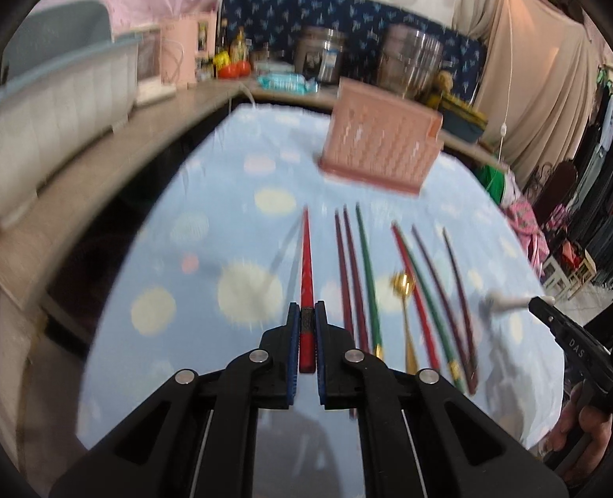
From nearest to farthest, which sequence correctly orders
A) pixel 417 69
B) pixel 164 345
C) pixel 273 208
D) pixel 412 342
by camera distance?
pixel 164 345, pixel 412 342, pixel 273 208, pixel 417 69

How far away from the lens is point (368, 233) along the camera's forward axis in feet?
0.980

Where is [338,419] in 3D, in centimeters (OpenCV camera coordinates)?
(2.5, 13.3, 15.4)

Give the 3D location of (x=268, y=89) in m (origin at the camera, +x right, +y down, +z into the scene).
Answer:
(-0.125, -0.524, 0.665)

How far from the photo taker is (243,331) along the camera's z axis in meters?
0.190

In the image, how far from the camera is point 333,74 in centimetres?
83.1

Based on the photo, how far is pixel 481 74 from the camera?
2.556 feet

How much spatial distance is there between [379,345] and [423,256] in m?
0.148

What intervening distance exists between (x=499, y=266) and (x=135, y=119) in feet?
2.414

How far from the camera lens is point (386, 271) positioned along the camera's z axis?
26.3cm

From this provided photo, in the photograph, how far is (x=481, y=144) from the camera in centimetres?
83.6

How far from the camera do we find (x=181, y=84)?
0.525 meters

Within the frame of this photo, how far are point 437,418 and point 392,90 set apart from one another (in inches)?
41.79

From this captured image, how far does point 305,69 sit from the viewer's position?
79.9 centimetres

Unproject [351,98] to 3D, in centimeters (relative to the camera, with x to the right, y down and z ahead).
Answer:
(6.0, -20.1, 27.6)

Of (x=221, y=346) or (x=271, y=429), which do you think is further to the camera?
(x=221, y=346)

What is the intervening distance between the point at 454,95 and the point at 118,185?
4.652 ft

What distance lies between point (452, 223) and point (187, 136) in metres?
0.519

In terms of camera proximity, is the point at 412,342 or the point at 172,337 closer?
the point at 172,337

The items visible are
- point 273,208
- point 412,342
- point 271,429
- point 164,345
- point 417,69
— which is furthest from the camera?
point 417,69

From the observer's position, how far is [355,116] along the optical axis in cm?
29.4

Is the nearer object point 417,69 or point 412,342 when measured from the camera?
point 412,342

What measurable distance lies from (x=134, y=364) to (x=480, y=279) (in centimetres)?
42.1
